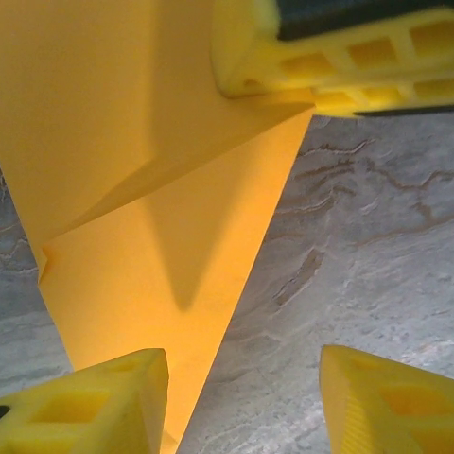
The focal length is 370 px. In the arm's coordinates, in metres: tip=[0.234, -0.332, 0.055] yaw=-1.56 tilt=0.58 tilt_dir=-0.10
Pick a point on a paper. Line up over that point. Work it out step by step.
Paper: pixel (119, 142)
Going straight down, the gripper lands at: (234, 341)
Error right in the image ≈ -0.036 m
Error up in the image ≈ 0.064 m
Image right, in the arm's axes = (cos(yaw), sin(yaw)) = (cos(-1.56), sin(-1.56)) = (0.011, -1.000)
Image up, in the arm's axes = (-sin(yaw), cos(yaw)) = (1.000, 0.011)
Move = error right · image right + error up · image up = -0.036 · (0.011, -1.000) + 0.064 · (1.000, 0.011) = (0.064, 0.037) m
Goal = tip + move = (0.234, -0.332) + (0.064, 0.037) = (0.298, -0.295) m
Distance to move = √(0.064² + 0.037²) = 0.074 m
Lined up to begin with (within 0.02 m)? 0.074 ≥ 0.02, so no
